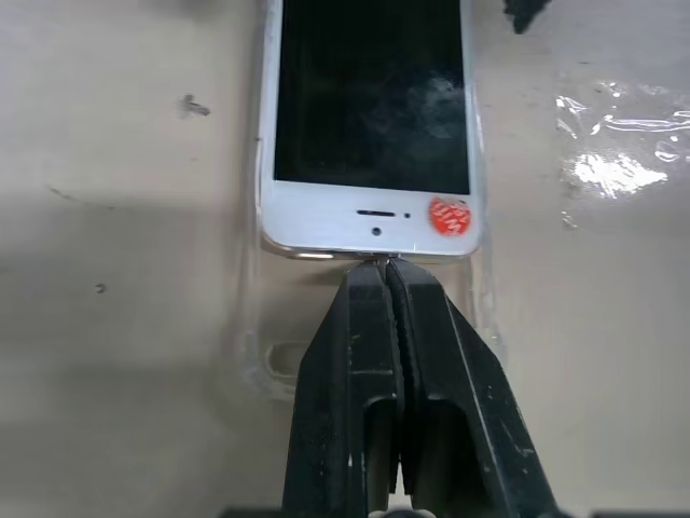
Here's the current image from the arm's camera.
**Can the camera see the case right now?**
yes

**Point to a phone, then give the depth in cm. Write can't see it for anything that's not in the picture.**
(372, 118), 10.9 centimetres

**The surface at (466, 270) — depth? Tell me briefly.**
Close to 11.0 centimetres.

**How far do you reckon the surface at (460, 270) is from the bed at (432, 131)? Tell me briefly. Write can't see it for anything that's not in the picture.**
can't see it

